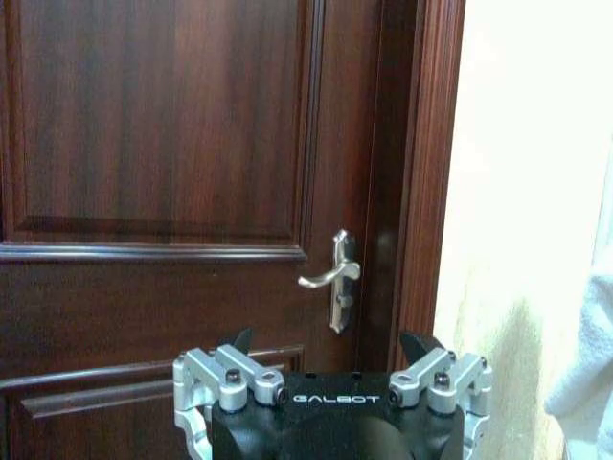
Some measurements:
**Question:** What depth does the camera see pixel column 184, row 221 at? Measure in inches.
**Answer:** about 18.9 inches

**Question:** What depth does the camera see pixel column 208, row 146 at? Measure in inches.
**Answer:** about 19.0 inches

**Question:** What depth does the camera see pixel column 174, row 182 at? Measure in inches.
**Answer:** about 18.5 inches

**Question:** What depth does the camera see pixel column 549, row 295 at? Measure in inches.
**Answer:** about 27.0 inches

